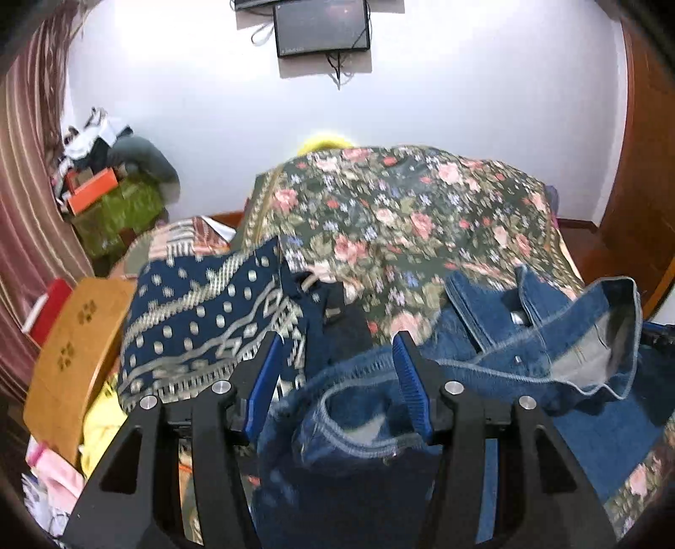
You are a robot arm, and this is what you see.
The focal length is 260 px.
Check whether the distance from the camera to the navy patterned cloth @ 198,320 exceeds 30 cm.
No

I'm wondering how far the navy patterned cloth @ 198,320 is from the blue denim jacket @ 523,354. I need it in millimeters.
The vector from the blue denim jacket @ 523,354 to the navy patterned cloth @ 198,320 has a length of 288 mm.

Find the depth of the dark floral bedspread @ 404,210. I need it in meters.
The camera sees the dark floral bedspread @ 404,210 at a depth of 0.479 m.

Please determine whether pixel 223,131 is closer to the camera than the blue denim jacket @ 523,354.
No

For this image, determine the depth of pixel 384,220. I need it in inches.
Seen from the camera, pixel 384,220 lies at a depth of 18.3 in.

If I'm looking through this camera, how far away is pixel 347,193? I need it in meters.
From the lens, pixel 347,193 is about 0.480 m away.

